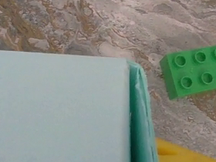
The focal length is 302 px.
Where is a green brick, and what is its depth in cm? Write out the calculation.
Location: (199, 71)
Edge pixels: (192, 49), (202, 91)
Size in pixels = sqrt((202 - 192)**2 + (91 - 49)**2) = 43 px
True size ~ 3.1 cm
Distance = focal length * true size / size in pixels = 302 * 3.1 / 43 = 21.8 cm
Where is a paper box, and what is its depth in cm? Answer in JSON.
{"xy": [1, 131], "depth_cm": 7.0}
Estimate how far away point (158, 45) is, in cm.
24.4
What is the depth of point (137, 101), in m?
0.09
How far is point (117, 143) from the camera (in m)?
0.07
